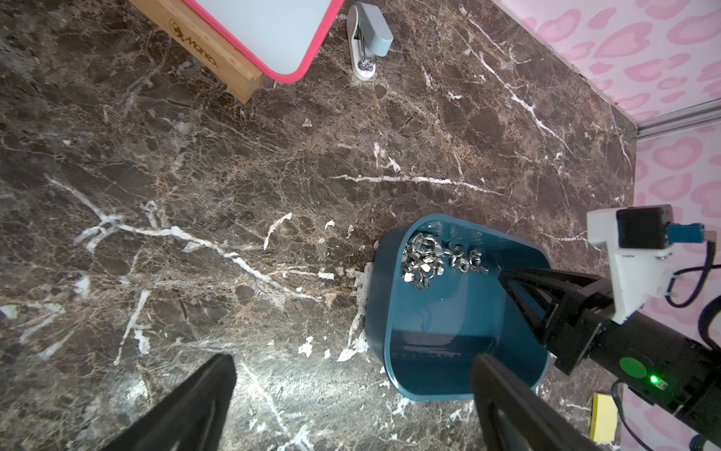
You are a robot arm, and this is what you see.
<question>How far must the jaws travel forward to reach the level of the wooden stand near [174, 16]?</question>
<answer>14.8cm</answer>
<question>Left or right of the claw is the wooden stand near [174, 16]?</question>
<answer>left</answer>
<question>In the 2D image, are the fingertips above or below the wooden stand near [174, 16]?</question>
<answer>below</answer>
